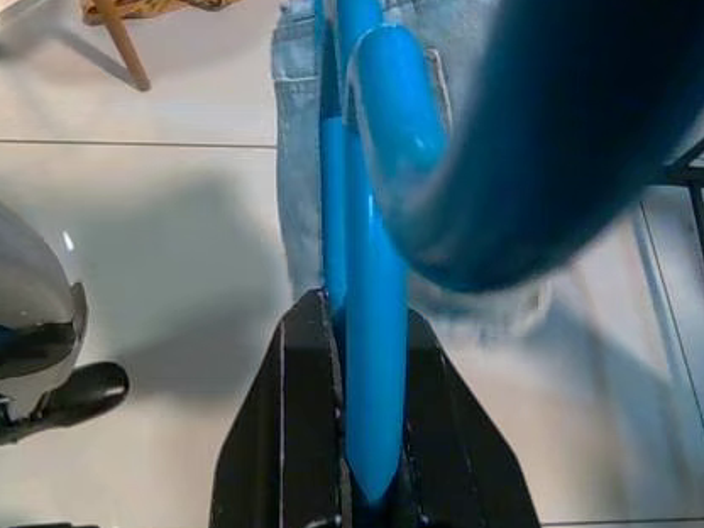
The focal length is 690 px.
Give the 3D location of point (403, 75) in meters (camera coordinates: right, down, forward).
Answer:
(0.005, -0.018, 0.065)

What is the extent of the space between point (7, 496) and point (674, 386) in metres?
0.871

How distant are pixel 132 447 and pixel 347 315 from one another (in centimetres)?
84.1

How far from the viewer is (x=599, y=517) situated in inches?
36.05

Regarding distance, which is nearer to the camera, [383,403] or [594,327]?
[383,403]

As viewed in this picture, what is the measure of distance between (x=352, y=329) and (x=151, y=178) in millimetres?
961

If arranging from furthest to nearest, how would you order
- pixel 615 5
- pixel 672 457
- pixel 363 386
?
pixel 672 457 > pixel 363 386 > pixel 615 5

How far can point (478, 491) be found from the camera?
7.1 cm

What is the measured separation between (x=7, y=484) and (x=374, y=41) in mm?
881

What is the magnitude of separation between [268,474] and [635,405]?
3.239ft

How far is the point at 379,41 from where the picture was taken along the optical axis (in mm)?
69

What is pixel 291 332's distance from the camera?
0.282 feet

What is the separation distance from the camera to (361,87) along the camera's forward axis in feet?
0.220

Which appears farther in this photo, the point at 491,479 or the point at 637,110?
the point at 491,479

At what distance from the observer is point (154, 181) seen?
3.191 ft

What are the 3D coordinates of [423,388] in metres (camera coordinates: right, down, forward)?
(0.008, 0.014, 0.080)

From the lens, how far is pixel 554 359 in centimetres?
97.0

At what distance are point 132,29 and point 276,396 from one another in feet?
3.687

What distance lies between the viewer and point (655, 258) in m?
1.047

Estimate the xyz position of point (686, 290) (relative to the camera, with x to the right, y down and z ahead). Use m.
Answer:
(0.477, 0.036, 1.033)

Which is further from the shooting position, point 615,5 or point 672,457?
point 672,457

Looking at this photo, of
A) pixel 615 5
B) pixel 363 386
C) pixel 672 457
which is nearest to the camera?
pixel 615 5

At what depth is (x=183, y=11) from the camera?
1.096 metres
